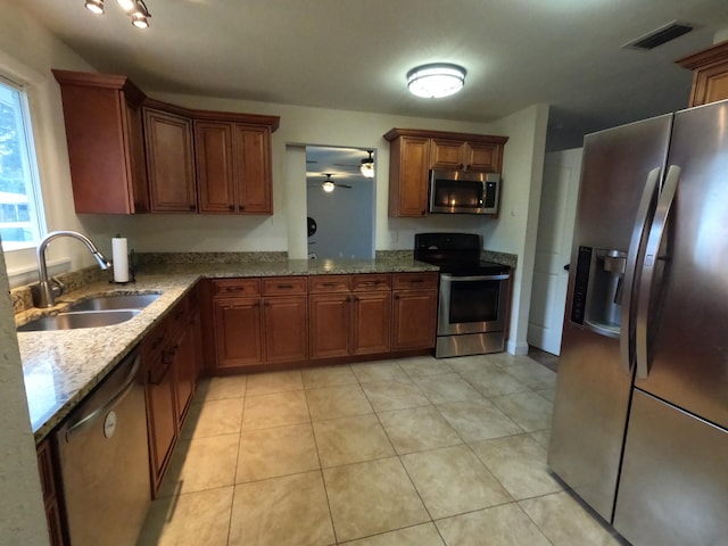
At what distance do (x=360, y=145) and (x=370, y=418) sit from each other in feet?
8.37

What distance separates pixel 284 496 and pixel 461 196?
293cm

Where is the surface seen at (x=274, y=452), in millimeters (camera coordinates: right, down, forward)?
(-532, 1068, 2021)

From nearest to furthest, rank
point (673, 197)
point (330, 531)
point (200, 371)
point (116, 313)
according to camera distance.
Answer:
1. point (673, 197)
2. point (330, 531)
3. point (116, 313)
4. point (200, 371)

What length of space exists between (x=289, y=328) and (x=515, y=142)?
9.33ft

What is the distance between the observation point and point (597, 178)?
60.2 inches

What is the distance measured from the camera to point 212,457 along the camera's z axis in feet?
6.42

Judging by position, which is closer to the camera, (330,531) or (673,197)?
(673,197)

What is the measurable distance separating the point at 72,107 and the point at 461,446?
3.21 metres

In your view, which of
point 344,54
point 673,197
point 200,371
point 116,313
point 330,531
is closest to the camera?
point 673,197

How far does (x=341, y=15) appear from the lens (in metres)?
1.82

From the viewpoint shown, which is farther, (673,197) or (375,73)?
(375,73)

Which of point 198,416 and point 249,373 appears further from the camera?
point 249,373

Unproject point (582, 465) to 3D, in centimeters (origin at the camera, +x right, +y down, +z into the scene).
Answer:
(106, 93, 164)

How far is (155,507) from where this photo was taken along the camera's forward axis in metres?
1.62

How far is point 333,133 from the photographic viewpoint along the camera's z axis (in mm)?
3367

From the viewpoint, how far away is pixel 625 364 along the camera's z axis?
138cm

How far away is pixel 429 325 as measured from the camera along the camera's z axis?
10.8ft

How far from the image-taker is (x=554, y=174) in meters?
3.45

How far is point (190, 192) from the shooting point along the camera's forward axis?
112 inches

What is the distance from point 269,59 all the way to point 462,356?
3023 millimetres

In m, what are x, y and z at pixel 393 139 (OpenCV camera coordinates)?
(0.29, -1.34, 3.40)

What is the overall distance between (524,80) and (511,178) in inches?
41.0
